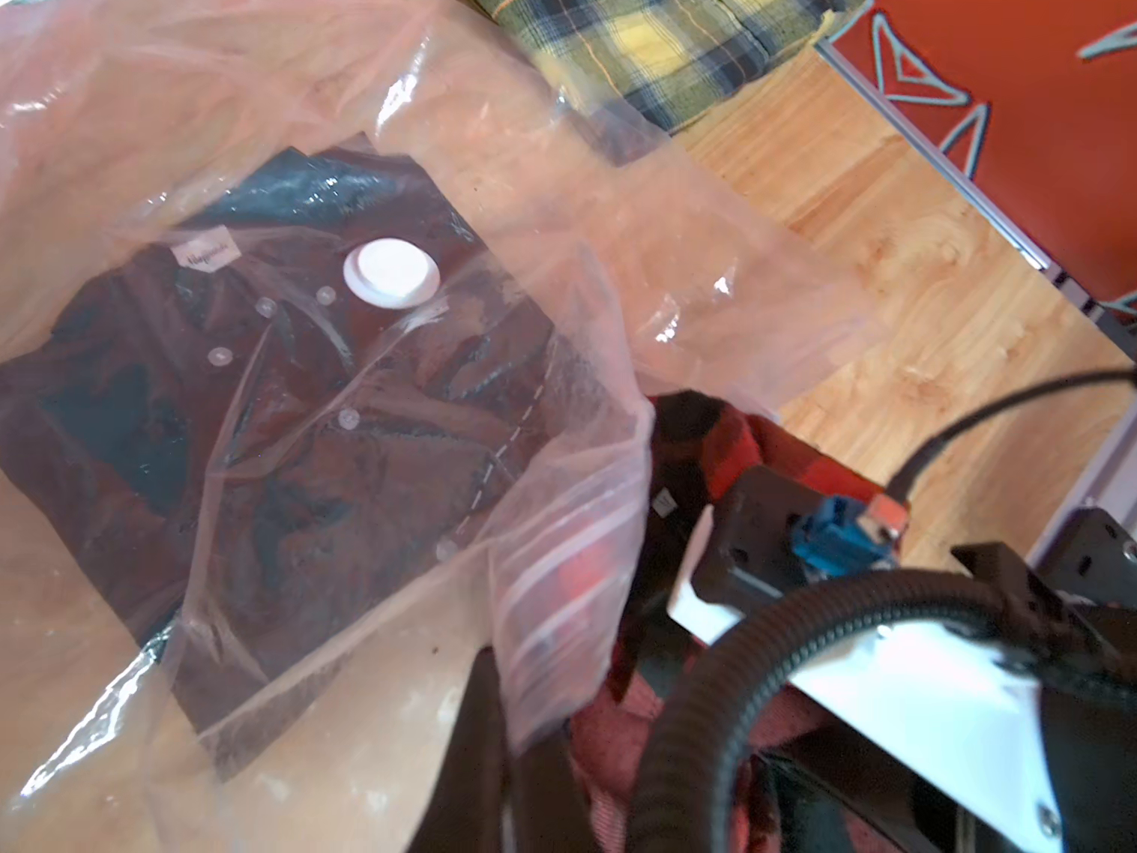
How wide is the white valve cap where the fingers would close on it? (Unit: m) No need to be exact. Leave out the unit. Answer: 0.06
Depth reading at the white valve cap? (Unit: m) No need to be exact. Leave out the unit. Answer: 0.32
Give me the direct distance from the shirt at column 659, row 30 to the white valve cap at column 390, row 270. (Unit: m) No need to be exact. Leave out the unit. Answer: 0.27
